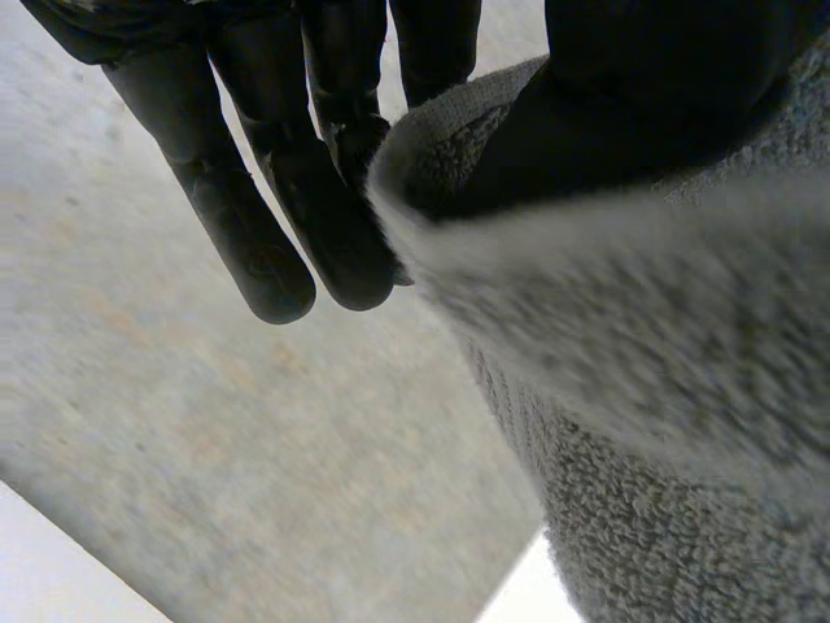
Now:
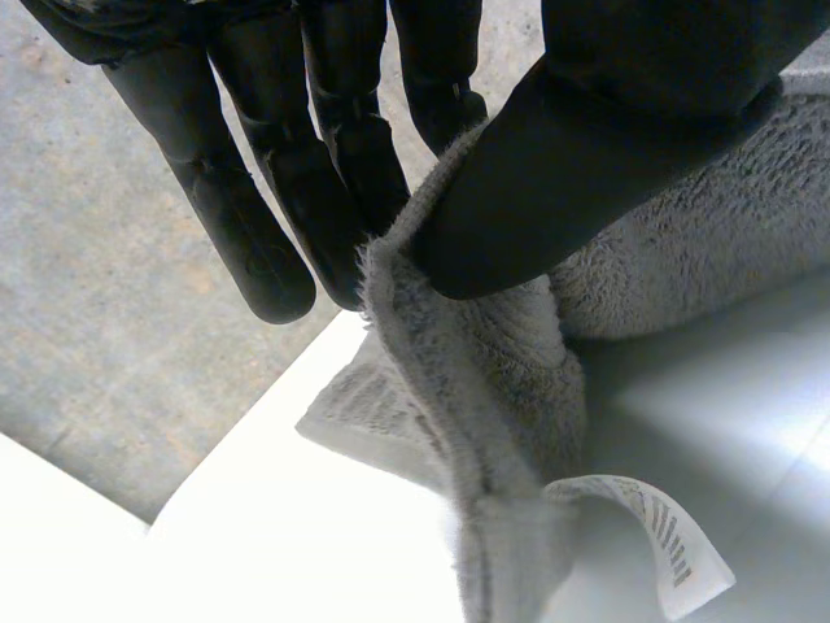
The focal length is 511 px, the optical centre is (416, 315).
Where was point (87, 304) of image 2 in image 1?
[317, 555]
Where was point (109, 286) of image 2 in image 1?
[334, 537]
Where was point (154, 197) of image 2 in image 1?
[369, 456]
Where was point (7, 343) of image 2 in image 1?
[255, 596]
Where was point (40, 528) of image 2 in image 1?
out of view
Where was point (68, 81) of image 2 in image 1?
[306, 371]
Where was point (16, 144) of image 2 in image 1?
[269, 427]
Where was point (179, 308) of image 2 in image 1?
[391, 552]
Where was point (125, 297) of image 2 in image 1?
[347, 547]
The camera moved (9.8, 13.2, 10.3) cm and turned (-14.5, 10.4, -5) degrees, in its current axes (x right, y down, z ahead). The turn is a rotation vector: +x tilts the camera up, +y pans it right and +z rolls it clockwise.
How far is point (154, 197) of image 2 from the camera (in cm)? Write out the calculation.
In image 1: (369, 456)
Lens distortion: small
With the camera's turn undone = (369, 456) rotated by (14.5, -10.4, 5) degrees = (269, 317)
Shift in y = 317 − 197 = 120 px
Pixels from centre = 317 − 315 = 2 px
Depth = (focal length × move down − pixels from centre × move ahead) / shift = (511 × 13.2 − 2 × 10.3) / 120 = (6745.2 − 20.6) / 120 = 6724.6 / 120 = 56.0 cm
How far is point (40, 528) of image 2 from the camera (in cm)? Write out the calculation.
In image 1: out of view, so can't triangulate
Depth by eye ≈ 46.1 cm
